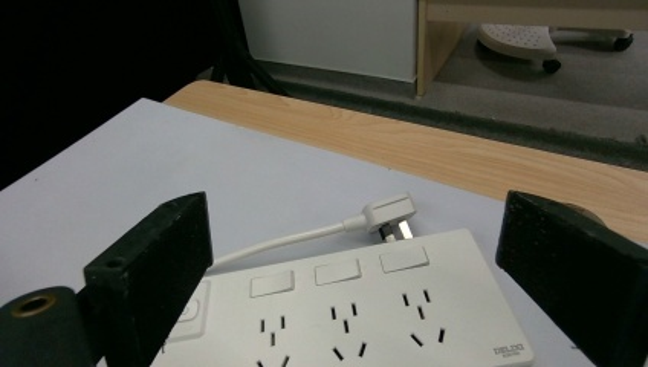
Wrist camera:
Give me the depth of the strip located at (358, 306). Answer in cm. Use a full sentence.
From the lens, the strip located at (358, 306) is about 19.9 centimeters away.
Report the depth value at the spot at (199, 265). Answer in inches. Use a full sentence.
From the viewpoint of this photo, the spot at (199, 265) is 3.4 inches away.
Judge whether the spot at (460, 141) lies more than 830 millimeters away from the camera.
No
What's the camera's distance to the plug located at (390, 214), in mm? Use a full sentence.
From the viewpoint of this photo, the plug located at (390, 214) is 234 millimeters away.
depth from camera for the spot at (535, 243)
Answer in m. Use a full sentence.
The camera sees the spot at (535, 243) at a depth of 0.084 meters.
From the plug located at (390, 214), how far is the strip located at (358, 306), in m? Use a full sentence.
The actual distance between the plug located at (390, 214) and the strip located at (358, 306) is close to 0.068 meters.
